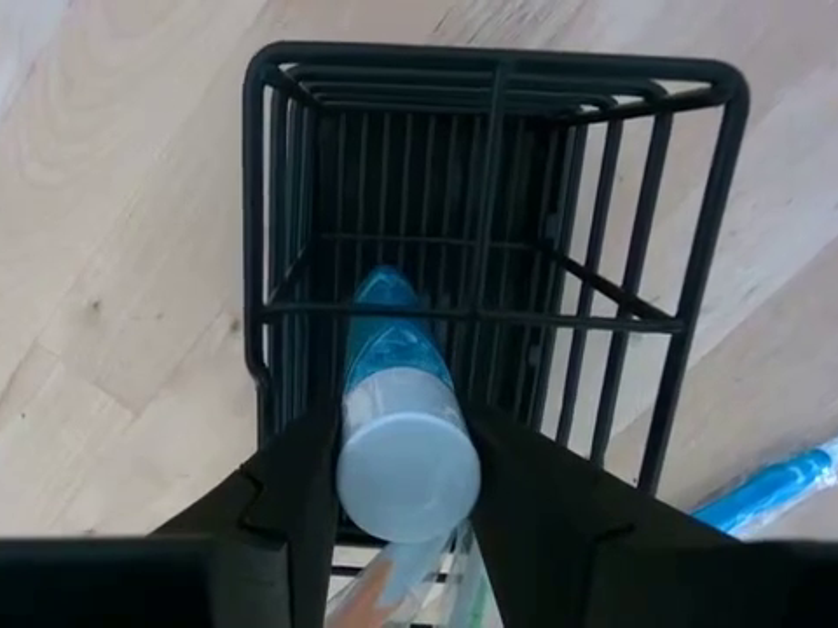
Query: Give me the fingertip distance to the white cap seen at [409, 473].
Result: ~2.7 cm
